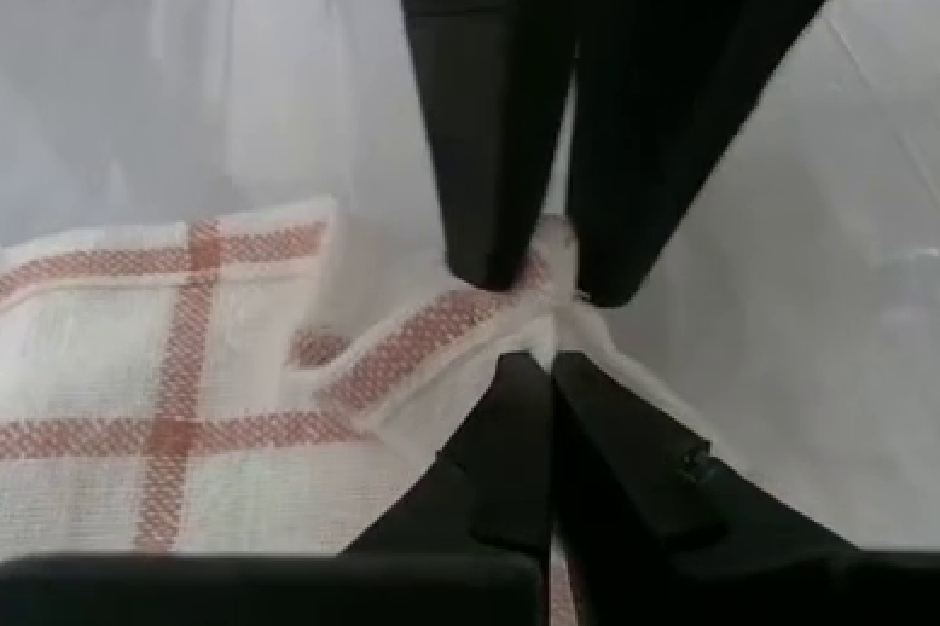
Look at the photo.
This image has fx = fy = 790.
How far apart are the fingertips and the cloth located at 184,390? 6.8 centimeters
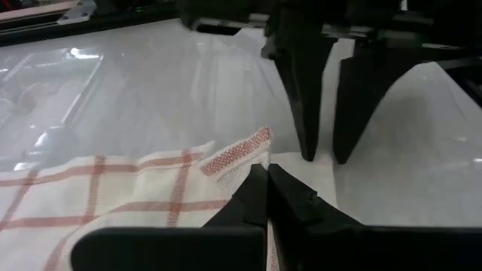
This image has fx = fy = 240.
How far apart are the fingertips and the cloth located at 168,189? 7.9 centimeters
